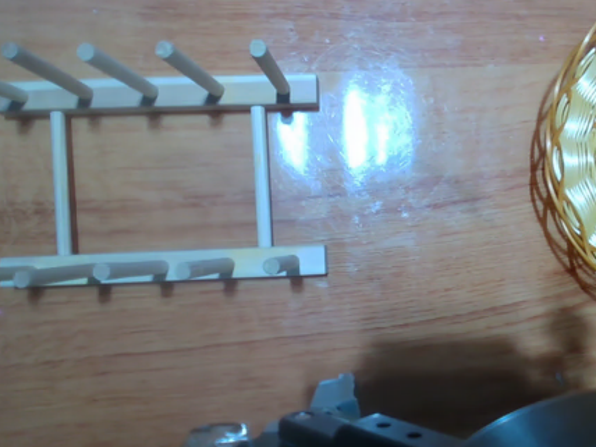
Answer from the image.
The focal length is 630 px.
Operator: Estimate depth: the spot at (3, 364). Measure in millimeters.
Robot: 449 millimeters.
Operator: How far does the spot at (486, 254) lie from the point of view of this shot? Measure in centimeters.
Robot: 41 centimeters.
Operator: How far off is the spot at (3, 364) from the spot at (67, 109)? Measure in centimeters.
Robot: 18 centimeters.
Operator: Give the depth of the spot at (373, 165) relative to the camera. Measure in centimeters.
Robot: 42 centimeters.
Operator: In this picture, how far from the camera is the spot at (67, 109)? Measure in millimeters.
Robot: 428 millimeters.
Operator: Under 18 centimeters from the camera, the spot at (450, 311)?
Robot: No.
